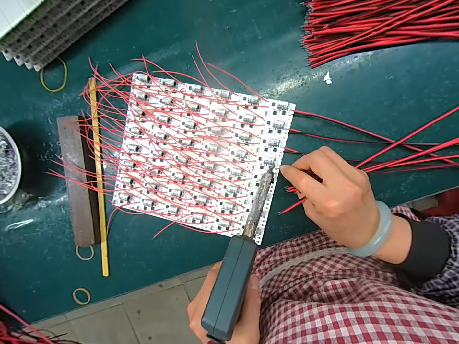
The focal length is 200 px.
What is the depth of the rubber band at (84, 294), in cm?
34.2
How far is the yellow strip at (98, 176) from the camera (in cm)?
31.9
